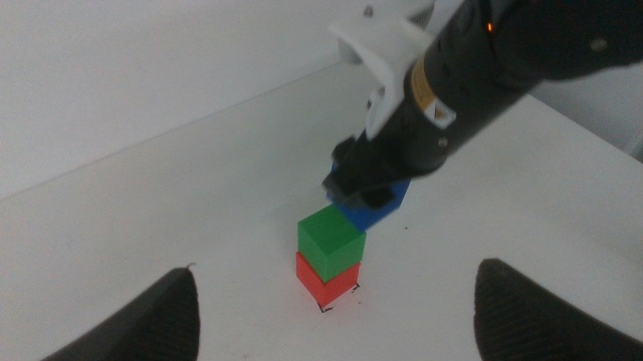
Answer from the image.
Prompt: how far do the fingers have to go forward to get to the green cube
No need to be exact. Say it as you would aloud.
Response: twenty-nine centimetres

